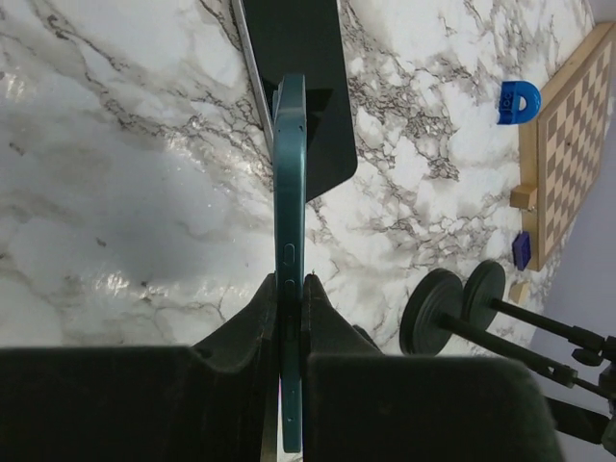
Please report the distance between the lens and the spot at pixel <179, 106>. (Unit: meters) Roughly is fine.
0.20

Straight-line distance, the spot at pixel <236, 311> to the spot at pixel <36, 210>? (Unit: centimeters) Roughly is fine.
13

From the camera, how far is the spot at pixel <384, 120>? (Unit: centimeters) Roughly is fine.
31

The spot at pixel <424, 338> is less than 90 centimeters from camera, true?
yes

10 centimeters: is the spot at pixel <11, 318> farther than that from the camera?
yes

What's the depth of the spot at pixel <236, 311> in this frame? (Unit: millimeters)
255

